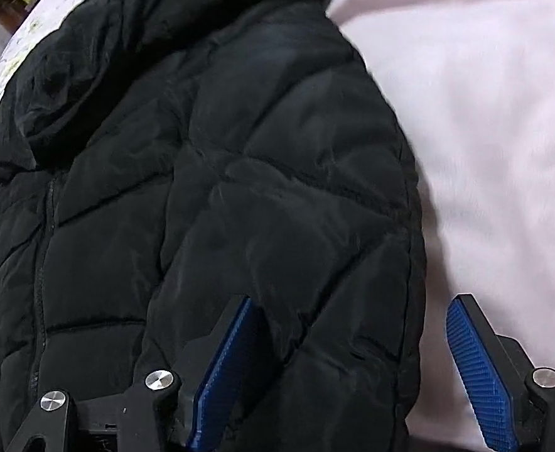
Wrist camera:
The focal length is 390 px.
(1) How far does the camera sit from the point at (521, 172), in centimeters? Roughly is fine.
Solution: 14 cm.
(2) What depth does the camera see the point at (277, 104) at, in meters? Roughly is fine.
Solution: 0.17 m.
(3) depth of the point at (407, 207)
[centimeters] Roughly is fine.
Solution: 12 cm.
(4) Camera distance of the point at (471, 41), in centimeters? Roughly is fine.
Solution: 18 cm.
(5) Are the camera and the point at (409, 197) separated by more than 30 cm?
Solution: No.
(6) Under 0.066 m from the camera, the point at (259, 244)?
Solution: No.
